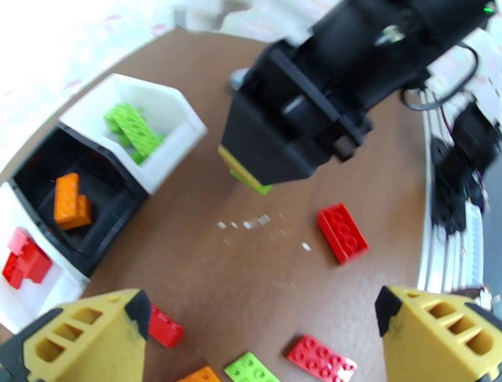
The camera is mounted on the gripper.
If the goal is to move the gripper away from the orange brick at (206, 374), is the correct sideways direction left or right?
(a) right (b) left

(a)

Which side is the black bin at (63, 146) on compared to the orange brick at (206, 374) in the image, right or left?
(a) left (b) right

(a)

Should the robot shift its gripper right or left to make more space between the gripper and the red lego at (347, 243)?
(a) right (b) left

(b)

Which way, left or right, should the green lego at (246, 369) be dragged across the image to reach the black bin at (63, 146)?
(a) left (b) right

(a)

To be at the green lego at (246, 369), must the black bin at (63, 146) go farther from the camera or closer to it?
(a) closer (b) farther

(a)

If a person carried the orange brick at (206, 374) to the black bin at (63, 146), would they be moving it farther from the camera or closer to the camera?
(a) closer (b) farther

(b)

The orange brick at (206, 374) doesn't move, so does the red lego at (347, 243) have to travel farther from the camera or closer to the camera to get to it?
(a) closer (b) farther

(a)

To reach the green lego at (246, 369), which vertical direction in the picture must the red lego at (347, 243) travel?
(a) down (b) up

(a)

